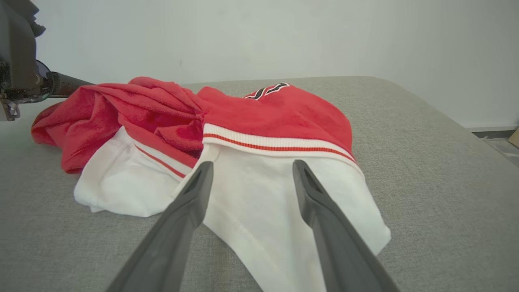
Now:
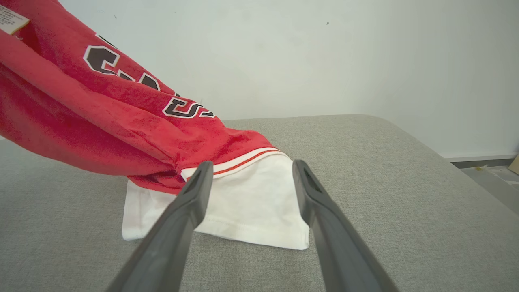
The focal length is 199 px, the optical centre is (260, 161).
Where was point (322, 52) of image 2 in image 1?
[323, 0]
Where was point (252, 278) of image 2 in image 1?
[231, 280]
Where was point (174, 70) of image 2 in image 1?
[145, 21]
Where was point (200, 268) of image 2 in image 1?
hidden
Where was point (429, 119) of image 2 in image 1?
[435, 85]
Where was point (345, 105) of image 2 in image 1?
[346, 67]
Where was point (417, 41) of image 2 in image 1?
out of view
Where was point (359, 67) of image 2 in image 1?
[364, 20]
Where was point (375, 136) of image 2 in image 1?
[383, 98]
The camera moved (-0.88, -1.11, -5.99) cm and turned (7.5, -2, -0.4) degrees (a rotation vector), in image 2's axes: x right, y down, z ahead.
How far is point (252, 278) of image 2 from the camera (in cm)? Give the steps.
Match in image 1: (231, 280)
Lens distortion: small
Without the rotation = (231, 280) rotated by (-7.5, 2, 0.4) degrees = (235, 318)
Shift in y = 318 - 278 = 40 px
Pixels from centre = 318 - 161 = 157 px
Depth = (focal length * move down - pixels from centre * move ahead) / shift = (199 * (-1.11) - 157 * (-5.99)) / 40 = (-220.89 - (-940.43)) / 40 = 719.54 / 40 = 18.0 cm
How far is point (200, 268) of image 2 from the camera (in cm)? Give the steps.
Match in image 1: hidden, so can't triangulate
Depth by eye ≈ 19.2 cm
